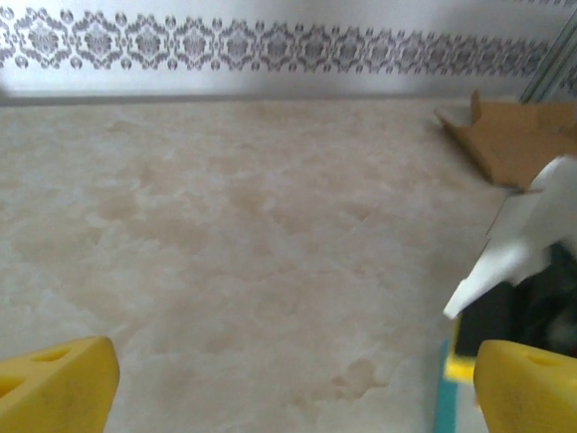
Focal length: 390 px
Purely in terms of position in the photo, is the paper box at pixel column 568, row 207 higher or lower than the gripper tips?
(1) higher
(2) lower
(1)
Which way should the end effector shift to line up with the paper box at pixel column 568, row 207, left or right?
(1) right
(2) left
(1)
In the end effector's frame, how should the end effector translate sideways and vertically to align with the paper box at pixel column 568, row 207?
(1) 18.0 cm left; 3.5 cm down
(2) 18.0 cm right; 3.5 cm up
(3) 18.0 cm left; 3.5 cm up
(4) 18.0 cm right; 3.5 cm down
(4)
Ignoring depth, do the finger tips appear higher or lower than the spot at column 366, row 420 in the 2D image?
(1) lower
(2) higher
(2)
